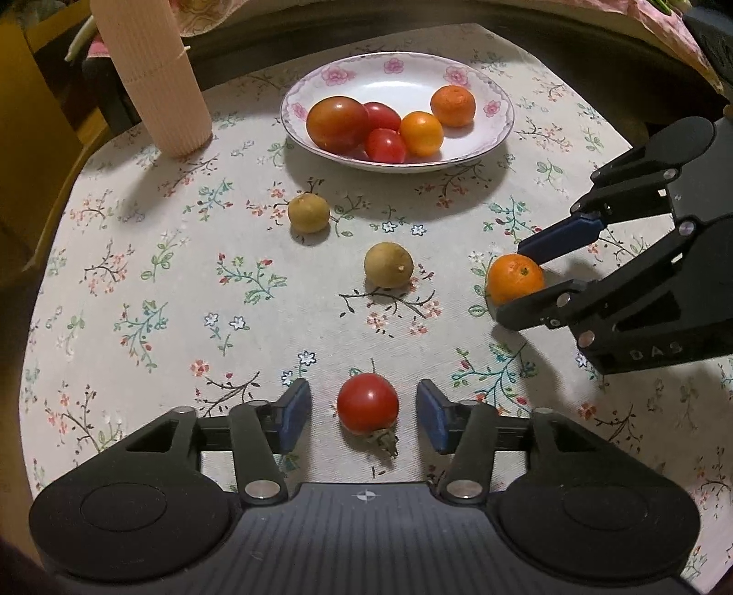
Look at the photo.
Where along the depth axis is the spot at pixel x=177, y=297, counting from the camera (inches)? 7.8 in.
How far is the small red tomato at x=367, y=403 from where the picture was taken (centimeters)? 14.4 cm.
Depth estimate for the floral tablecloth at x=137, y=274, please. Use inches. 8.2 in.
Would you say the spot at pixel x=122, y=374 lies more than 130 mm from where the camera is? Yes.
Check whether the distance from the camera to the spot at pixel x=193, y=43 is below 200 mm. No.
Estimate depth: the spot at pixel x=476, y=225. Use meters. 0.212 m.
